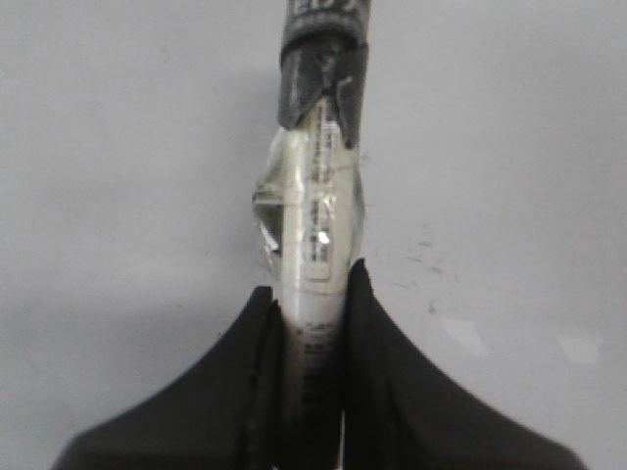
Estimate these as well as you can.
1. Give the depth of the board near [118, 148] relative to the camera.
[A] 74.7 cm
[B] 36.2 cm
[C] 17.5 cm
[C]
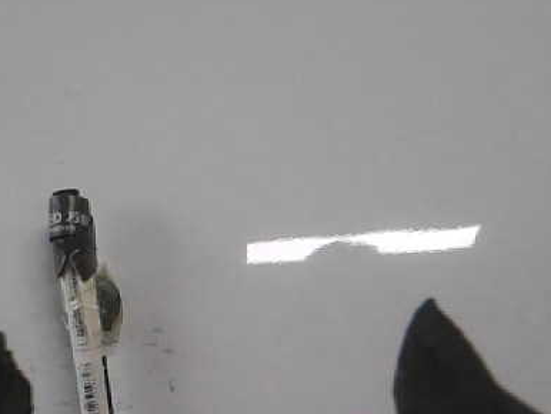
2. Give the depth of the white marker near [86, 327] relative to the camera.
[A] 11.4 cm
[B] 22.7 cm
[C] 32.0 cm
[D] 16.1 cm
[C]
